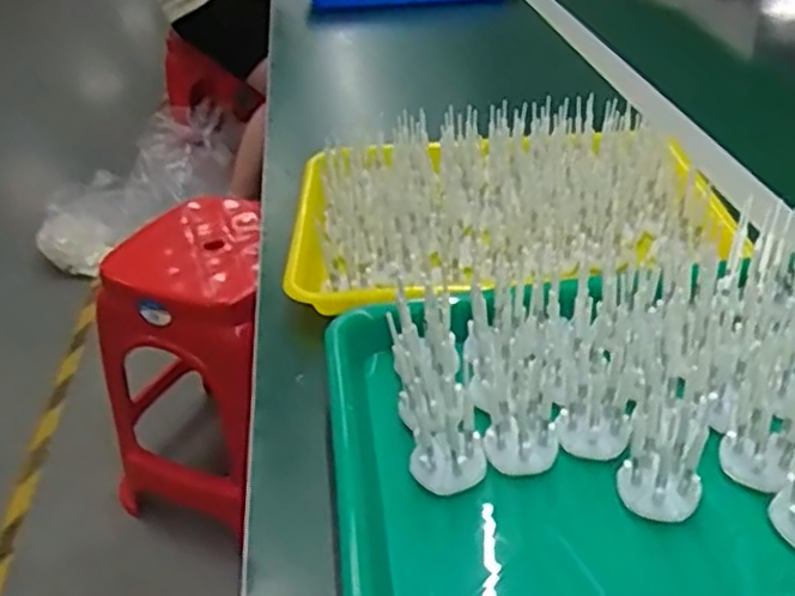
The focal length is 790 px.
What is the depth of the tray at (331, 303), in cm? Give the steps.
Opposite edges: (292, 235), (734, 220)
True size ≈ 34.4 cm
Size in pixels = √((734 − 292)² + (235 − 220)²) = 442 px
Distance from the camera = focal length × true size ÷ size in pixels = 790 × 34.4 ÷ 442 = 61.5 cm
